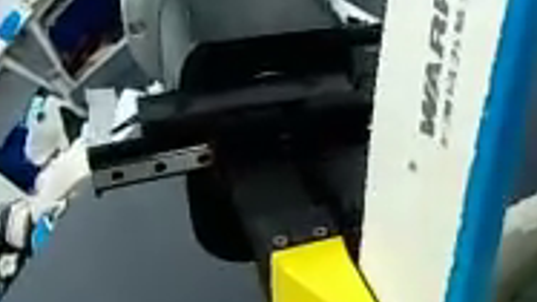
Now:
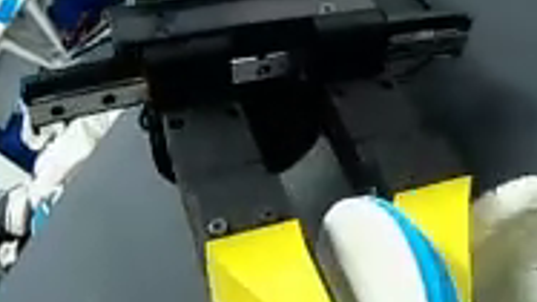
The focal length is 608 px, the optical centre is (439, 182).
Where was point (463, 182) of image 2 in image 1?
moved
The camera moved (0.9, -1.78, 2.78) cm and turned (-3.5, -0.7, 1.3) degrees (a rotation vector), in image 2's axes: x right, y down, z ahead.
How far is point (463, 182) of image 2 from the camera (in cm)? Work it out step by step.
Same point in image 1: it moved, so can't triangulate
Depth ≈ 14.7 cm
